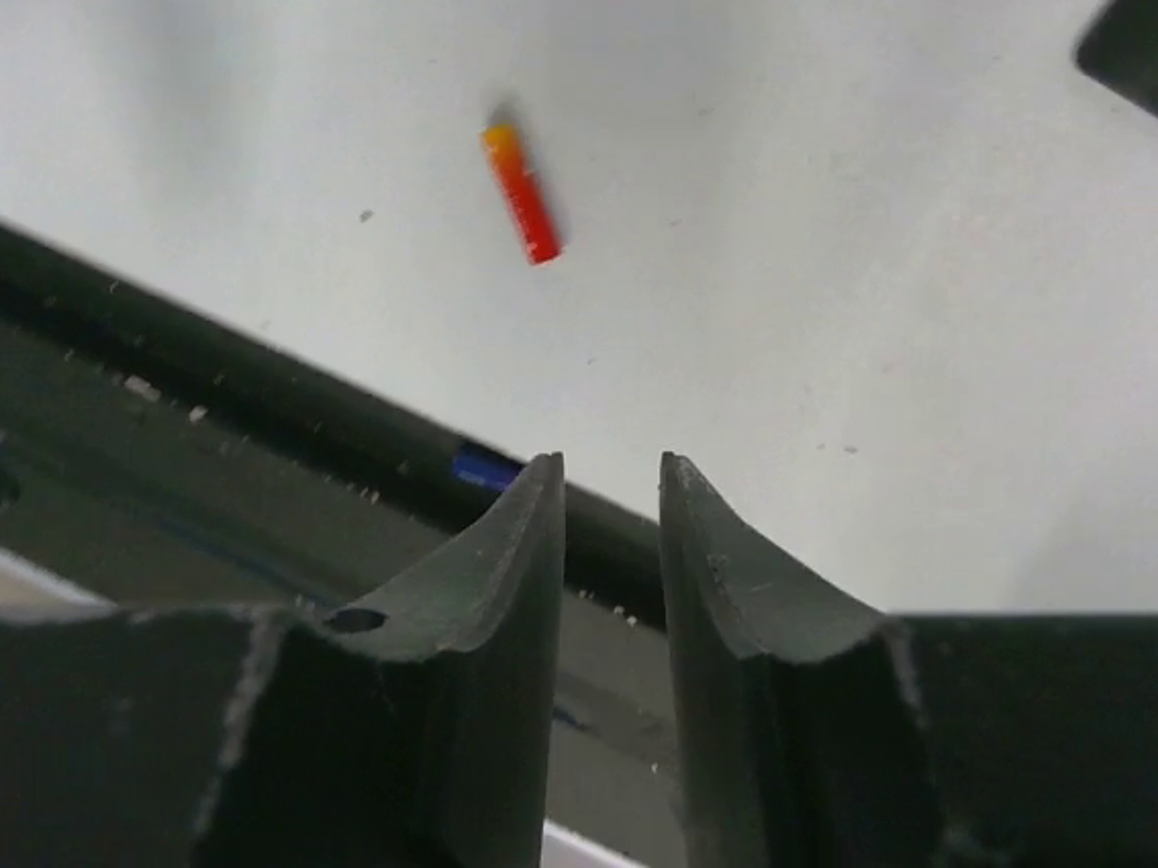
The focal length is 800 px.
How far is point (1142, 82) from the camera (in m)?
0.199
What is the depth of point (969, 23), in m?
0.207
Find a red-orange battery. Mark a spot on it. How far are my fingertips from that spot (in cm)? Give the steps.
Where the fingertips would meet: pixel (610, 473), depth ≈ 14.9 cm
Red-orange battery: pixel (501, 141), depth ≈ 23.8 cm
Forward = object depth - fingertip depth = 23.8 - 14.9 = 8.9 cm
Right of the fingertips ≈ -3.3 cm
Down from the fingertips ≈ -8.9 cm
Straight-line distance = √(forward² + right² + down²) = √(8.9² + (-3.3)² + (-8.9)²) = 13.0 cm
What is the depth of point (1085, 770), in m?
0.030
